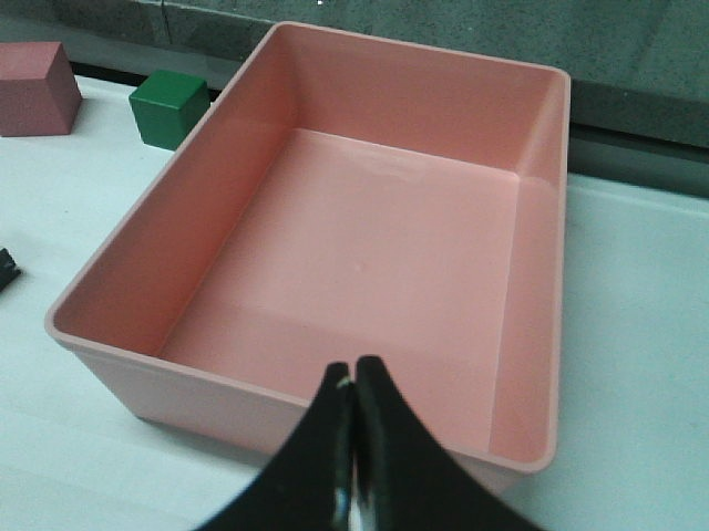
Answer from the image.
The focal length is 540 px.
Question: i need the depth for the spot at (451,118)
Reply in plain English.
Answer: The depth of the spot at (451,118) is 0.474 m.

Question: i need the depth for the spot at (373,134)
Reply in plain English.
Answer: The depth of the spot at (373,134) is 0.507 m.

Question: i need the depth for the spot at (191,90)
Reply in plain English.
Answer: The depth of the spot at (191,90) is 0.479 m.

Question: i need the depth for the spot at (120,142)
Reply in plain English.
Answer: The depth of the spot at (120,142) is 0.504 m.

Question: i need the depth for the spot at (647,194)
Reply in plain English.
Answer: The depth of the spot at (647,194) is 0.490 m.

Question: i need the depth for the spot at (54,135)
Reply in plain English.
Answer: The depth of the spot at (54,135) is 0.505 m.

